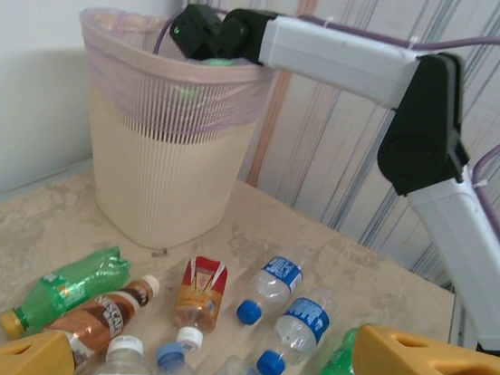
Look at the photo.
Someone wants to drag the blue-capped bottle at 274,284 to the green bottle at 102,272. Do they drag it right or left in the picture?
left
Robot gripper fingers open to 1.5 in: is the blue-capped bottle at 274,284 narrow enough to fit between them?
no
